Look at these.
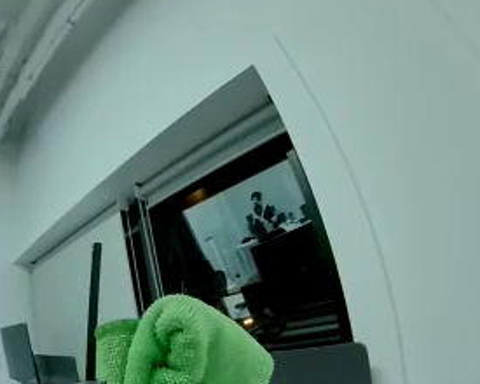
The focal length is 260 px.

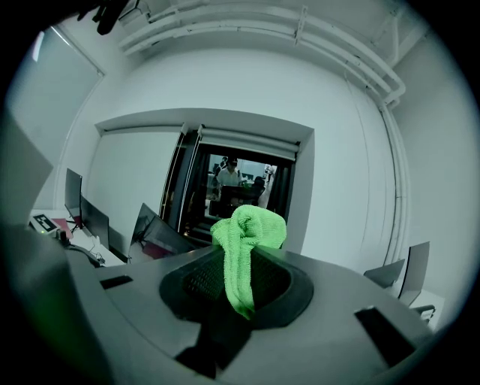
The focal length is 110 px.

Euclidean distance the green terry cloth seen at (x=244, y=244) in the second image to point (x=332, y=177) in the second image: 26 inches
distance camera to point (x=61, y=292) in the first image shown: 53 inches
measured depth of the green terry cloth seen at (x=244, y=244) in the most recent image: 4 inches
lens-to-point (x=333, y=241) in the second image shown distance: 19 inches
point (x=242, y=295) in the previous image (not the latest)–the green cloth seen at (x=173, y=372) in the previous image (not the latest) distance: 44 inches
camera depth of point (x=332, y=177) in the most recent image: 20 inches
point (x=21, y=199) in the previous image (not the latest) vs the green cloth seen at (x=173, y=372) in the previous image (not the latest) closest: the green cloth seen at (x=173, y=372) in the previous image (not the latest)
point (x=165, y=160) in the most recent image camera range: 28 inches
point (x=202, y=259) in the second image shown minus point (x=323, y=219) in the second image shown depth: -17 inches
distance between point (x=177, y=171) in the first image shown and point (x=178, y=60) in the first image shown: 18 inches
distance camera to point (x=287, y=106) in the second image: 22 inches
